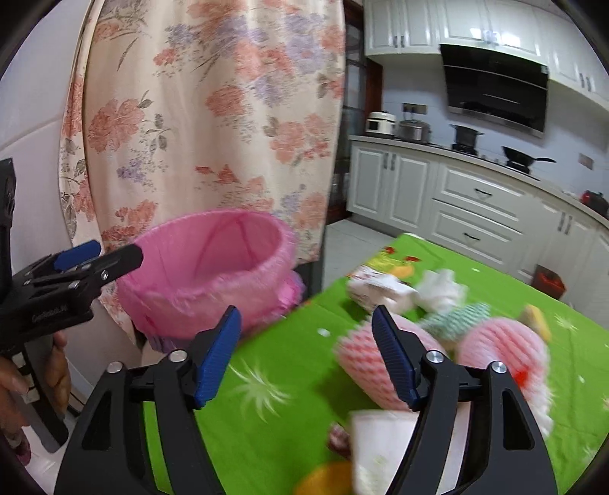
(1) Of the two, the green-clothed table at x=289, y=365 and the spot at pixel x=351, y=166, which is closest to the camera?
Solution: The green-clothed table at x=289, y=365 is nearer.
(2) distance camera the wrapper at x=377, y=286
[inches]
Solution: Roughly 10.3 inches from the viewpoint.
(3) Where along the depth axis is the spot at pixel x=467, y=254, counting from the camera in inches?
Solution: Roughly 55.3 inches from the viewpoint.
(4) i need the depth for the spot at pixel x=295, y=451
[inches]
Solution: Estimated at 5.4 inches.
(5) Given the spot at pixel x=490, y=324 and the spot at pixel x=361, y=284, return the one farther from the camera.
Solution: I'd go with the spot at pixel x=361, y=284.
